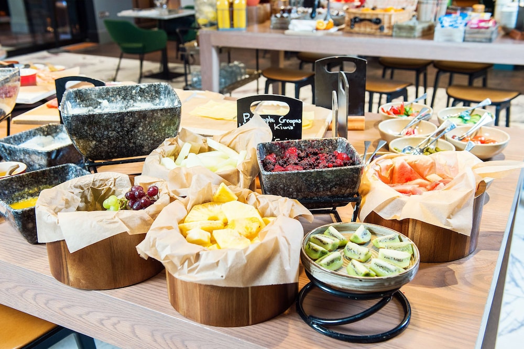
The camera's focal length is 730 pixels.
**Question:** What's the camera's distance to the speckled stone bowl near x=121, y=119, in feet? Round it. Format: JSON
**Answer:** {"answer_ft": 5}

**Question:** If I'm looking through this camera, how far away is the spot at x=336, y=184, in feet? Round it. Format: JSON
**Answer:** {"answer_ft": 5}

**Question:** checking depth order, the wooden round serving container near x=229, y=302 or the white bowl near x=416, y=142 nearer the camera? Format: JSON
**Answer:** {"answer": "wooden round serving container"}

**Question:** I want to know how far the parchment paper liner near x=229, y=261 is from the camera. [feet] Round it. Format: JSON
**Answer:** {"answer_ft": 4}

**Question:** How far away from the viewer does the black metal stand near x=355, y=317 sit, in feet? Round it. Format: JSON
**Answer:** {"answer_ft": 4}

